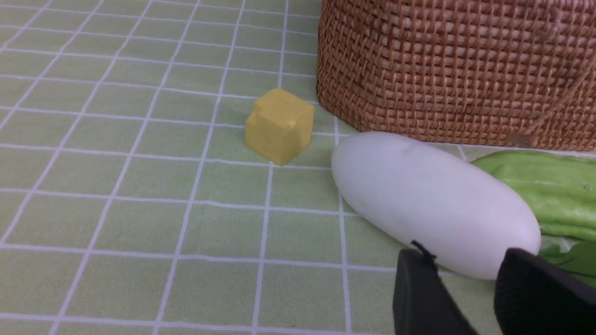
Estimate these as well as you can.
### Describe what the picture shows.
A small yellow block, a smooth whitish elongated object and something green sit on a tiled surface by a brown woven basket-like object, with dark gripper fingers at the bottom edge.

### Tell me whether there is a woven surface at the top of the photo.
Yes, there is a brown woven surface at the top right.

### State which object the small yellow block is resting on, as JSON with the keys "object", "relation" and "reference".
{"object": "small yellow block", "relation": "on", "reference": "tiled surface"}

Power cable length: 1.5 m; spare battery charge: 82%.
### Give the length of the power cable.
The power cable is 1.5 m long.

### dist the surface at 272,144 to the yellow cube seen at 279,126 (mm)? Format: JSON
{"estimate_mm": 19}

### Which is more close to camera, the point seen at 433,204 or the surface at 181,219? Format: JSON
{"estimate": "point seen at 433,204"}

